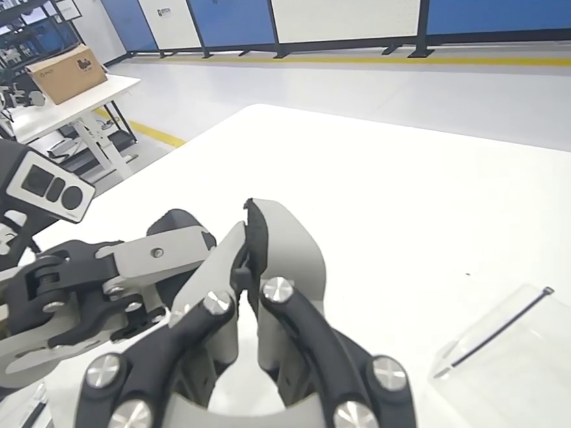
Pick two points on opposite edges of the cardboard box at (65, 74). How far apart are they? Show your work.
Actual span ~ 30.2 cm
Edges: (39, 87), (97, 59)
Span in pixels = sqrt((97 - 39)**2 + (87 - 59)**2) = 64 px
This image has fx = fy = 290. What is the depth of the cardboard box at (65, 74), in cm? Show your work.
Distance from the camera = focal length * actual span / span in pixels = 290 * 30.2 / 64 = 136.8 cm
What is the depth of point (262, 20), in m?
2.709
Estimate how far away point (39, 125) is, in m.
1.277
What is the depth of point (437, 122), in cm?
146.0
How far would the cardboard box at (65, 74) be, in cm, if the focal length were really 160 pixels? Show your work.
Distance from the camera = focal length * actual span / span in pixels = 160 * 30.2 / 64 = 75.5 cm
